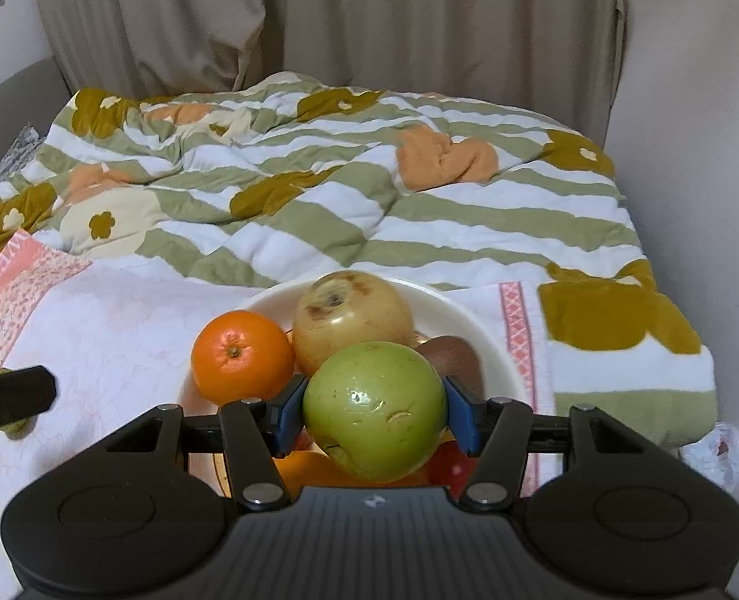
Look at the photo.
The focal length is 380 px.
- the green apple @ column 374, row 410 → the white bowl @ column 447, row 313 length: 14 centimetres
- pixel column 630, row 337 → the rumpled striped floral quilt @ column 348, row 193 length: 48 centimetres
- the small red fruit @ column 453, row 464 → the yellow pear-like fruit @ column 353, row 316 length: 9 centimetres
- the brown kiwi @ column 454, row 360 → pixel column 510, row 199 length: 57 centimetres
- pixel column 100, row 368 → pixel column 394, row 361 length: 26 centimetres
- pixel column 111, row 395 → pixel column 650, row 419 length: 50 centimetres
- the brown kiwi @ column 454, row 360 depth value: 19 centimetres
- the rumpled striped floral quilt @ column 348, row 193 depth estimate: 62 centimetres
